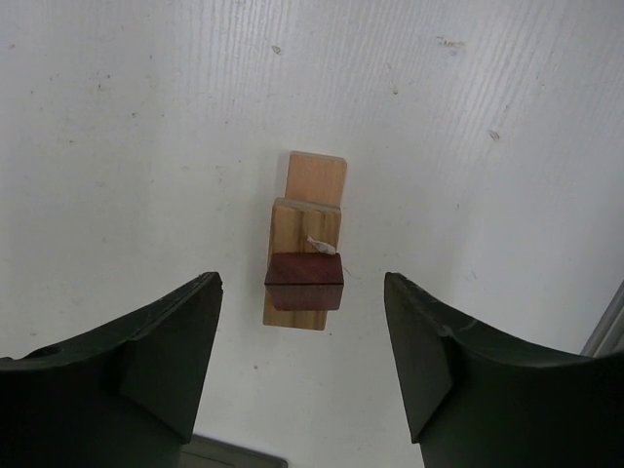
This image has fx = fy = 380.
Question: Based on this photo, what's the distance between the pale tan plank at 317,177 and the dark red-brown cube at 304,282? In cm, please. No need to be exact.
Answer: 7 cm

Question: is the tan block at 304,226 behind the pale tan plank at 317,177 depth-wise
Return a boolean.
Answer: False

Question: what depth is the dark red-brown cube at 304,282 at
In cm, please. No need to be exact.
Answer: 15 cm

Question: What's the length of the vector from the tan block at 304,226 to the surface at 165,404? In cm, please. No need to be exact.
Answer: 9 cm

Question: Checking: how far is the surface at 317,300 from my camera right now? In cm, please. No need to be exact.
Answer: 15 cm

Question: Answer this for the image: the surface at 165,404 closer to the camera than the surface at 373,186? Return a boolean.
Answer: True

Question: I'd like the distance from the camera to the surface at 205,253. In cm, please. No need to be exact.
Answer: 23 cm

